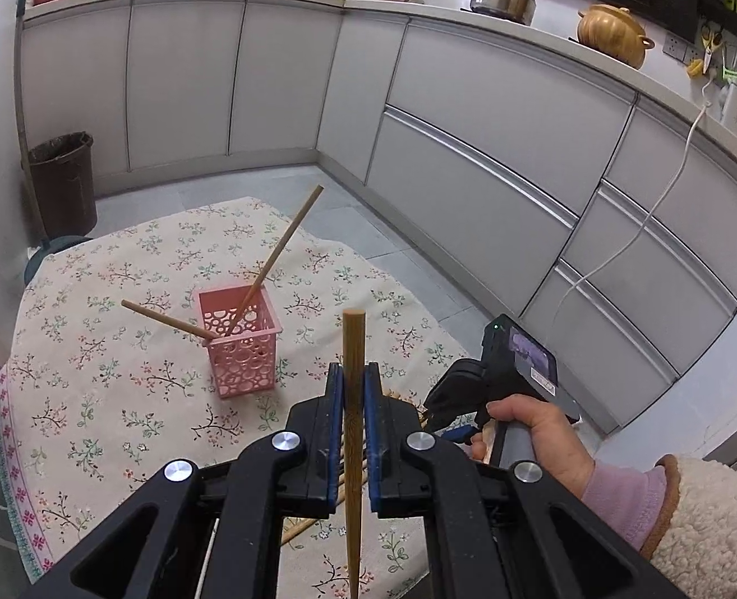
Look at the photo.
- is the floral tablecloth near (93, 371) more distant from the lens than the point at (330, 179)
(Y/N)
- N.
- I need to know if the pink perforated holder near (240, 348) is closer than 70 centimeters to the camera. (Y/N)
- Y.
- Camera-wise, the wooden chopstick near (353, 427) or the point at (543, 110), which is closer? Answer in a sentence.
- Of the wooden chopstick near (353, 427) and the point at (543, 110), the shallower in depth is the wooden chopstick near (353, 427).
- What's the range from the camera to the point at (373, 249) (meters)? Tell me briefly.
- The point at (373, 249) is at a depth of 1.119 meters.
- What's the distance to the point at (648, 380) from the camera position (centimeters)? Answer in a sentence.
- The camera sees the point at (648, 380) at a depth of 59.8 centimeters.
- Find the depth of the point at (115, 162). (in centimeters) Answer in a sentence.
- The camera is separated from the point at (115, 162) by 93.0 centimeters.
